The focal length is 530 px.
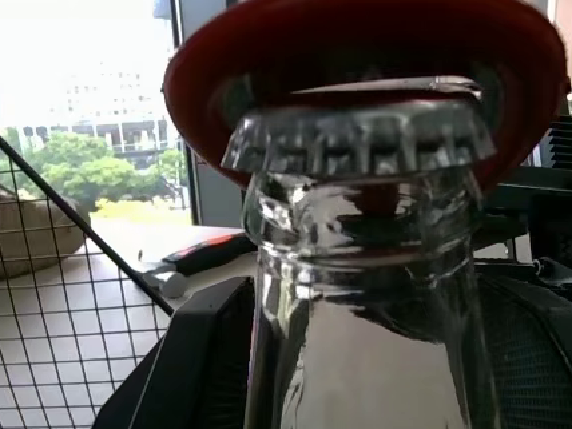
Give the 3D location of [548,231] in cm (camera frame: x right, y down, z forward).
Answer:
(7.3, 0.5, 14.3)

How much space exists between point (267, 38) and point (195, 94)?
0.040ft

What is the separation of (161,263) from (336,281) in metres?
0.47

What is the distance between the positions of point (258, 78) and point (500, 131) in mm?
34

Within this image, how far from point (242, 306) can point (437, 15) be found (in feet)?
0.16

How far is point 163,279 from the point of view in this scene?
491mm

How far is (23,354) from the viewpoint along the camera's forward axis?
371mm

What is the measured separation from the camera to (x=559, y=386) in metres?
0.06

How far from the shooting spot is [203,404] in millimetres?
64

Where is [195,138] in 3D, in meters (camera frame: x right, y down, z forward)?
(-0.012, -0.010, 0.073)

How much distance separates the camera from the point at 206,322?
7.3 centimetres

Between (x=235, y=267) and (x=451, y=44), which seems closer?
(x=451, y=44)

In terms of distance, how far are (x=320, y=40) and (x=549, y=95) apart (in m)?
0.03

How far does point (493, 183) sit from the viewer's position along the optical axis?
0.08 m

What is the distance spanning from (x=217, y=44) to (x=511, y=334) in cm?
5.7

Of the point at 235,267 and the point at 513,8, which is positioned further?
the point at 235,267

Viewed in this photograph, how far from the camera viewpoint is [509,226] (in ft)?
0.49

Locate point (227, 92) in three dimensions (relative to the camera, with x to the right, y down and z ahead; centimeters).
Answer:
(-0.7, -1.5, 6.8)

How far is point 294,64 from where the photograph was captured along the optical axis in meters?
0.07

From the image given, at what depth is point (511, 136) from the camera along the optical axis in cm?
7.2
